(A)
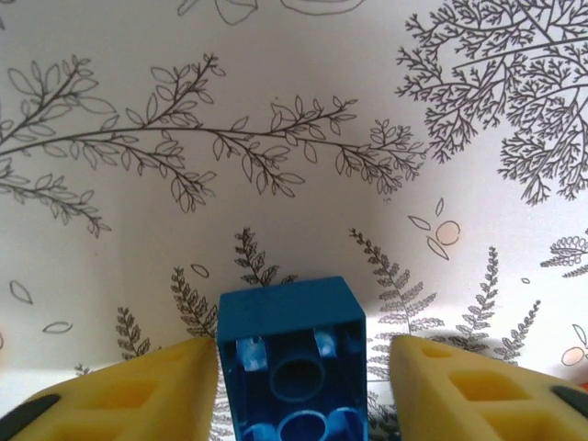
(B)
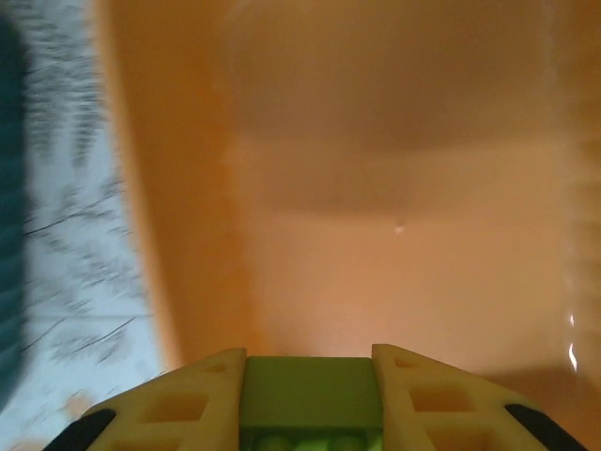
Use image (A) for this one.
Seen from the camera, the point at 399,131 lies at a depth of 8.8 cm.
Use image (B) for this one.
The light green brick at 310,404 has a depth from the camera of 7.1 cm.
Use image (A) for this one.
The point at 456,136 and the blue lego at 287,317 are 6.2 cm apart.
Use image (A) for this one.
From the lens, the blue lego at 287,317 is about 8.0 cm away.
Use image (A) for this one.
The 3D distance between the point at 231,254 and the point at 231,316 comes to 1.7 cm.
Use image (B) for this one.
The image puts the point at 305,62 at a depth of 15.1 cm.
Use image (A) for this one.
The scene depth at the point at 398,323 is 10.7 cm.
